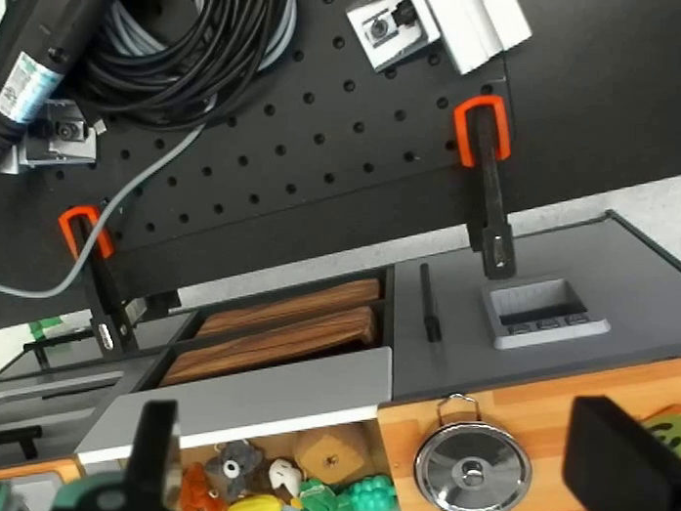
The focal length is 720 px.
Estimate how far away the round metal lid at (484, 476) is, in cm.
63.1
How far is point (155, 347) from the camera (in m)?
1.181
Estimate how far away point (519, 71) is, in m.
0.447
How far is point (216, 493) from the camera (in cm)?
86.4
